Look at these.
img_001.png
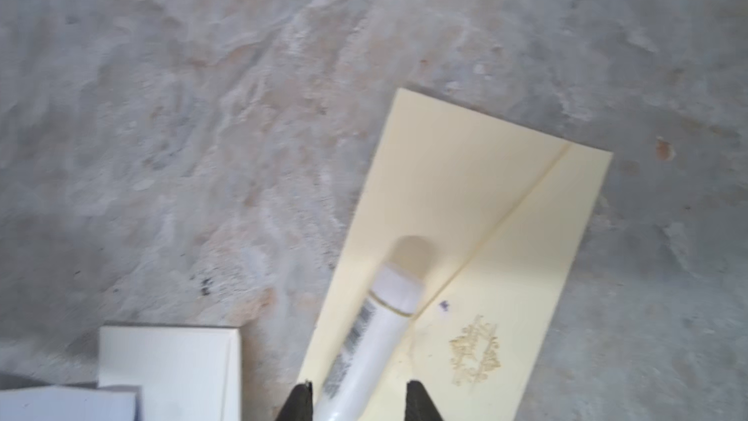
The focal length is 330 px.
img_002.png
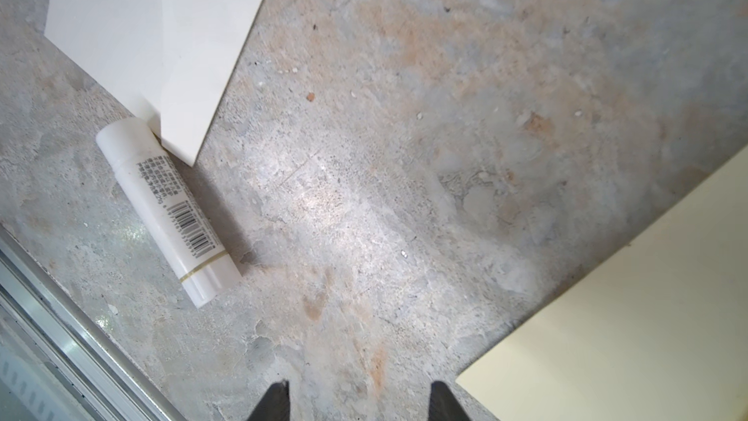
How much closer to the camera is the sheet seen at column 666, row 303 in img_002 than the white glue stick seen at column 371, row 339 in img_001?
50 mm

